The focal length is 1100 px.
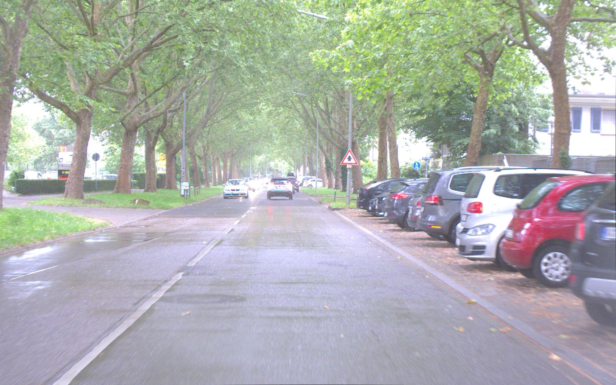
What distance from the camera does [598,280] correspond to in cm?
1008

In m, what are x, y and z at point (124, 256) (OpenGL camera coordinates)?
(-3.64, -1.35, -22.04)

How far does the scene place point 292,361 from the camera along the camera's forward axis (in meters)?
9.37

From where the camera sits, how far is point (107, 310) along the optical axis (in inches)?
511

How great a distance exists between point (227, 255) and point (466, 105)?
42.4 m

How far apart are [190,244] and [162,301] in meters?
11.9

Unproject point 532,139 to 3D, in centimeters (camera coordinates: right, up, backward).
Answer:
(1289, 276, -6264)

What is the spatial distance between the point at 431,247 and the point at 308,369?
53.3 feet

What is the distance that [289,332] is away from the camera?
11.1 metres

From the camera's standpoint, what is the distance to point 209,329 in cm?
1117

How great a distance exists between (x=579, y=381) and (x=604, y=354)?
1.12 metres

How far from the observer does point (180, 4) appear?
164ft

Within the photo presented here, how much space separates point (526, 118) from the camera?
61406 mm

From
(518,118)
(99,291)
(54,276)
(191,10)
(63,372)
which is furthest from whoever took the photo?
(518,118)

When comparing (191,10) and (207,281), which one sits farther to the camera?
(191,10)

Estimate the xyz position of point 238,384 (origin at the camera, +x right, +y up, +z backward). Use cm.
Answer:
(-52, -148, -837)

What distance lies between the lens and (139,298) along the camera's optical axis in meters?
14.3

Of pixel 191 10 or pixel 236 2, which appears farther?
pixel 236 2

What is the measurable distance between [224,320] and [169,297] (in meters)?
2.26

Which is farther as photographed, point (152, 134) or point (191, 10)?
point (152, 134)

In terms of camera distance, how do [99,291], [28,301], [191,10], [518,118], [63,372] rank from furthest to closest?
[518,118], [191,10], [99,291], [28,301], [63,372]

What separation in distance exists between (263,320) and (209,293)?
3103mm

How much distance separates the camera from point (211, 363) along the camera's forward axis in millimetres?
9280
